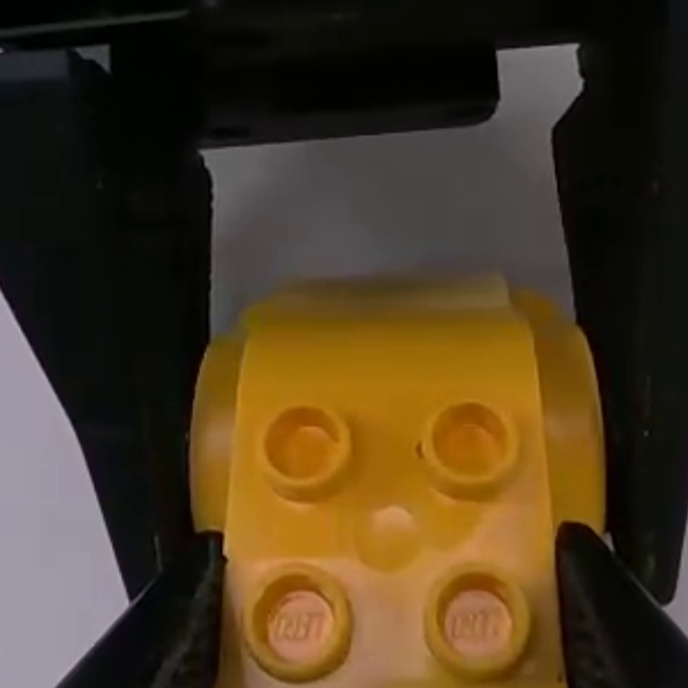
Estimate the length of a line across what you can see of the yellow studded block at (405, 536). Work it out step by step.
True size ~ 3.2 cm
Endpoints: (223, 536), (553, 536)
Size in pixels = 553 - 223 = 330 px
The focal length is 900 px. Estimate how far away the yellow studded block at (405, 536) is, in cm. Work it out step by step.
Distance = focal length * true size / size in pixels = 900 * 3.2 / 330 = 8.7 cm
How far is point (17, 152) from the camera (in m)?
0.09
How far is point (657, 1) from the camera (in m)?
0.09
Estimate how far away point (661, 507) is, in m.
0.11
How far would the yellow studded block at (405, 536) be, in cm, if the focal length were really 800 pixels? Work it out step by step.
Distance = focal length * true size / size in pixels = 800 * 3.2 / 330 = 7.8 cm
